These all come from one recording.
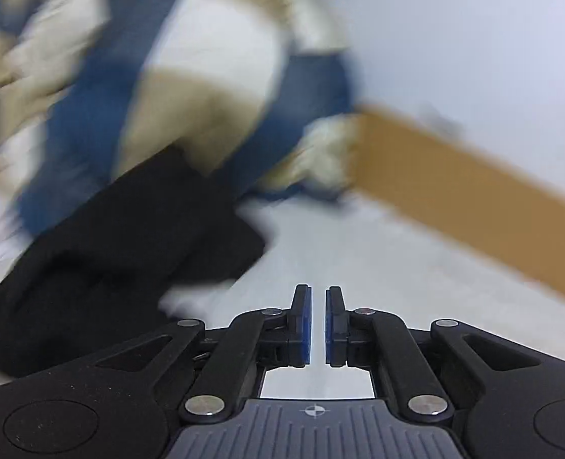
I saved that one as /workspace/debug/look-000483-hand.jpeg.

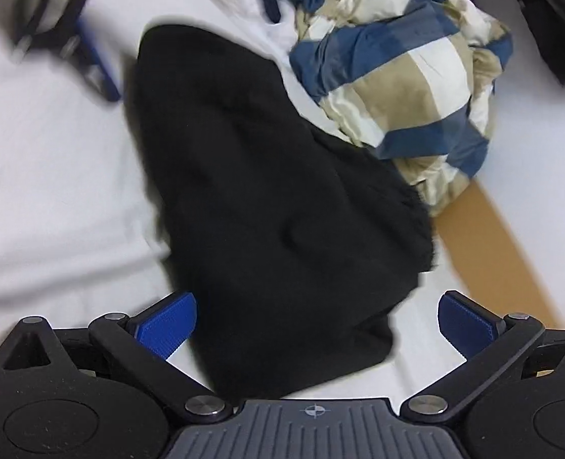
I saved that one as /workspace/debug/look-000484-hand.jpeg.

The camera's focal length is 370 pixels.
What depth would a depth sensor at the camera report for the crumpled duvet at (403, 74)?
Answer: approx. 33.0 in
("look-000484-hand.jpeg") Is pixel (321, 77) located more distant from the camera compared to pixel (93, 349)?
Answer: yes
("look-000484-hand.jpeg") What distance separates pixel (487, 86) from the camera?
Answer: approx. 39.3 in
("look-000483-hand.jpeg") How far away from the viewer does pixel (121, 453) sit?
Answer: approx. 1.8 in
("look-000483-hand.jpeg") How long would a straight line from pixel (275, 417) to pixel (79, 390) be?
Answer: approx. 1.4 in
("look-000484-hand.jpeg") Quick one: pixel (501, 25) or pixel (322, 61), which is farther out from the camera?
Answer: pixel (501, 25)
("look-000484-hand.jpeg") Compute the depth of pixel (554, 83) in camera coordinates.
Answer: approx. 42.5 in
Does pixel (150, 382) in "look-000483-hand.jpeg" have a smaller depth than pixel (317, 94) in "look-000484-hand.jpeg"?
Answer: yes
